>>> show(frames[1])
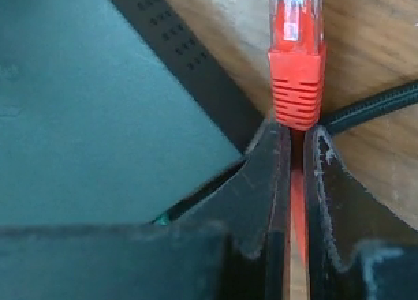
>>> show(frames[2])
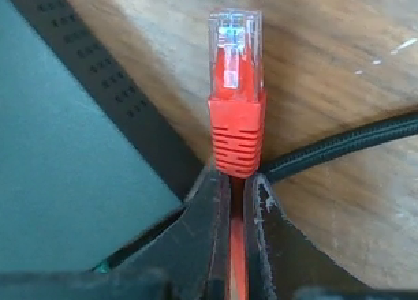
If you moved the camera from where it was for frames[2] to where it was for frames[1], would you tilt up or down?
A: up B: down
B
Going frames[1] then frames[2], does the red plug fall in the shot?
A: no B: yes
B
